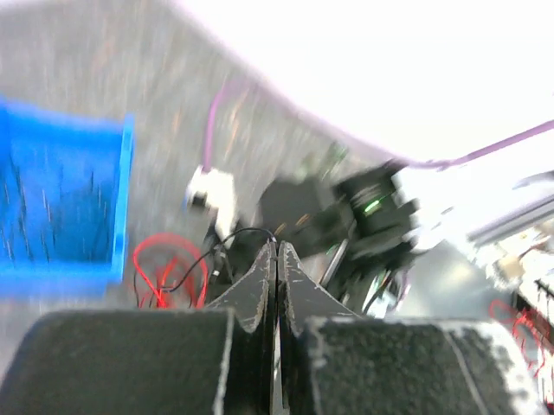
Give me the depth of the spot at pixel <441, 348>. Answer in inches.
~1.3 inches
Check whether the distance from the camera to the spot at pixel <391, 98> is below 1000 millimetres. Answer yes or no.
yes
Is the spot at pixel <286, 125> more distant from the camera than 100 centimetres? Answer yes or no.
no
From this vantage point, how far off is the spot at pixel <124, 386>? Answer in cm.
~2.9 centimetres
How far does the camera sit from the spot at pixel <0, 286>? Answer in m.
~0.324 metres
